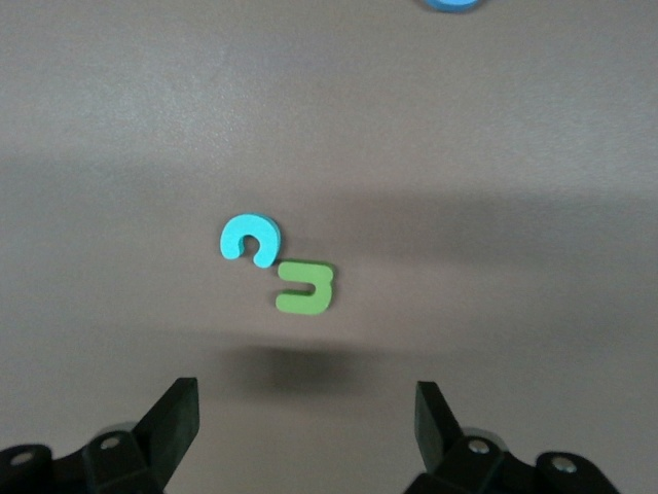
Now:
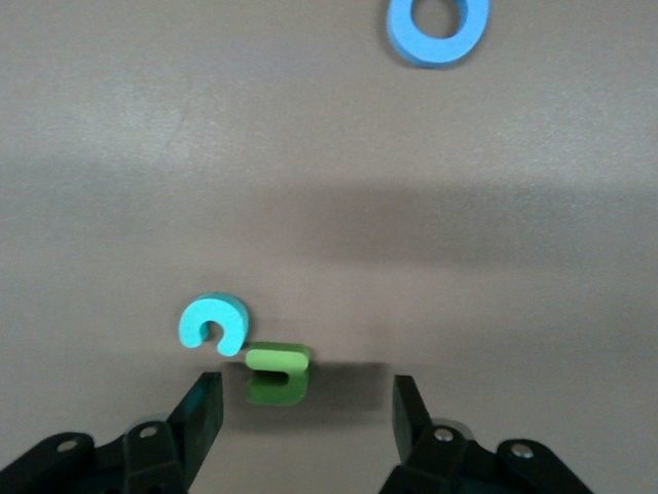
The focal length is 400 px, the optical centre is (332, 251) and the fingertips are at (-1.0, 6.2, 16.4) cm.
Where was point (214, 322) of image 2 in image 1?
[251, 236]
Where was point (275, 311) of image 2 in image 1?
[304, 231]
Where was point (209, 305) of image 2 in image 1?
[247, 220]
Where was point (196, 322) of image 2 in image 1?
[236, 236]
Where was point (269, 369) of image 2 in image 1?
[298, 280]
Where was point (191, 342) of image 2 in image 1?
[231, 254]
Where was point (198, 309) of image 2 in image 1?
[238, 224]
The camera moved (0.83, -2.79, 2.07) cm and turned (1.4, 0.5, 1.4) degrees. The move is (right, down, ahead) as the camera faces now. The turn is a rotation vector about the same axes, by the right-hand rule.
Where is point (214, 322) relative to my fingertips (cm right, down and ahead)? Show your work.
Match in image 1: (251, 236)
Lens distortion: small
Without the rotation = (251, 236) rotated by (-1.4, -0.5, -1.4) degrees = (247, 248)
Disparity in y = 248 − 322 = -74 px
Pixels from centre = 248 − 251 = -3 px
Depth = (focal length × move down − pixels from centre × move ahead) ÷ disparity = (400 × (-2.79) − (-3) × 2.07) ÷ (-74) = (-1116 − (-6.21)) ÷ (-74) = -1109.79 ÷ (-74) = 15.0 cm
Right of the camera = (x − centre x) × depth ÷ focal length = (214 − 332) × 15.0 ÷ 400 = -4.4 cm
Down from the camera = (y − centre y) × depth ÷ focal length = (322 − 251) × 15.0 ÷ 400 = 2.7 cm
From the fingertips = (right, down, depth) − fingertips = (-4.4, 2.7, 15.0) − (-1.0, 6.2, 16.4) = (-3.4, -3.5, -1.4) cm
Would closing now pinch that exact spot? no
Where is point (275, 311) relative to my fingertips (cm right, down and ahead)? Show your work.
Match in image 1: (304, 231)
Lens distortion: small
Without the rotation = (304, 231) rotated by (-1.4, -0.5, -1.4) degrees = (300, 242)
Disparity in y = 242 − 311 = -69 px
Pixels from centre = 242 − 251 = -9 px
Depth = (focal length × move down − pixels from centre × move ahead) ÷ disparity = (400 × (-2.79) − (-9) × 2.07) ÷ (-69) = (-1116 − (-18.63)) ÷ (-69) = -1097.37 ÷ (-69) = 15.9 cm
Right of the camera = (x − centre x) × depth ÷ focal length = (275 − 332) × 15.9 ÷ 400 = -2.3 cm
Down from the camera = (y − centre y) × depth ÷ focal length = (311 − 251) × 15.9 ÷ 400 = 2.4 cm
From the fingertips = (right, down, depth) − fingertips = (-2.3, 2.4, 15.9) − (-1.0, 6.2, 16.4) = (-1.3, -3.8, -0.5) cm
Would closing now pinch that exact spot? no
